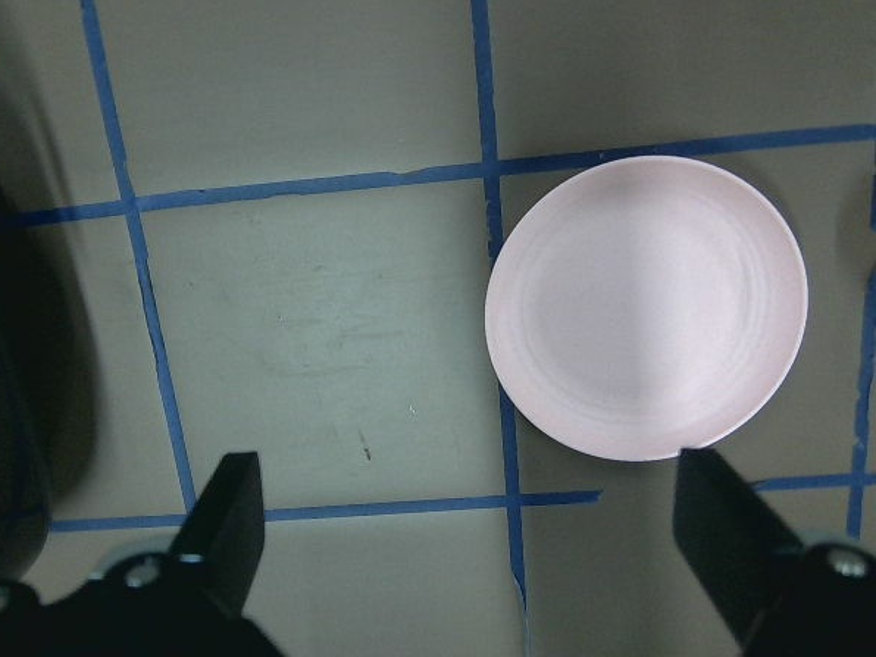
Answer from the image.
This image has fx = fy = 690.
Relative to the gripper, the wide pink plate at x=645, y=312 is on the right.
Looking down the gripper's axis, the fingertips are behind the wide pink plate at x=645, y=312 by 29 centimeters.
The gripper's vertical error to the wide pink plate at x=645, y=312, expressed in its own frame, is 3 centimeters down.
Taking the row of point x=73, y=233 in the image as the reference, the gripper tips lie below it.
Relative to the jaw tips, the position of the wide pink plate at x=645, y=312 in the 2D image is higher.
